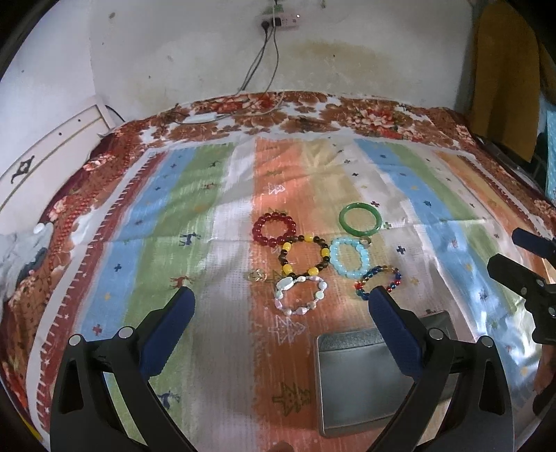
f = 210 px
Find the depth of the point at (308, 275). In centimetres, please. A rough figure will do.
Its depth is about 28 centimetres.
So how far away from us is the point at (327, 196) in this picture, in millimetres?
Depth: 408 millimetres.
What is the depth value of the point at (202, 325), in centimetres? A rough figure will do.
It's 22 centimetres away.
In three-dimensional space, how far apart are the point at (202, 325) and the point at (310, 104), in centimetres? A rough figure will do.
I get 89 centimetres.
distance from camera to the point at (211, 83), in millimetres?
Its depth is about 783 millimetres.
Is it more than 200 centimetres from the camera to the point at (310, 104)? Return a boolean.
False
